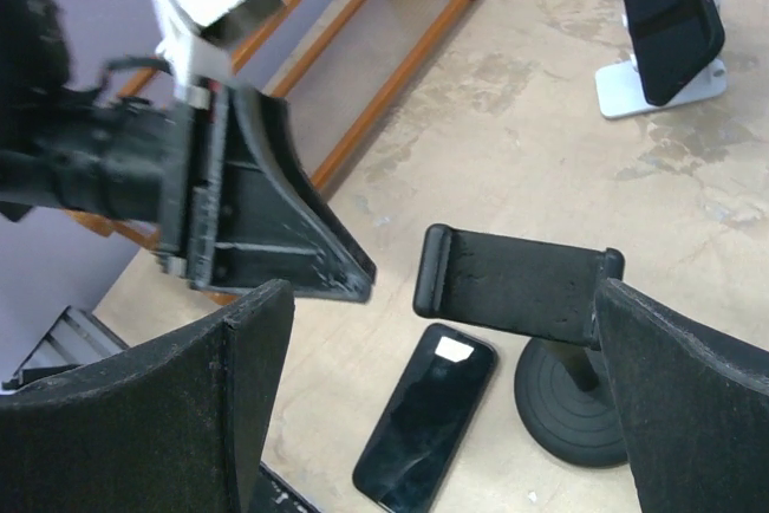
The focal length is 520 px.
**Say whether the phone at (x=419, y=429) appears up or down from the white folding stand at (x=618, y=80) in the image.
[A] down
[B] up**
A

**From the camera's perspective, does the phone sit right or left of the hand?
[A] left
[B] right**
A

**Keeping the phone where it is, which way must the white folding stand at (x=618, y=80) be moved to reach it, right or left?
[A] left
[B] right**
A

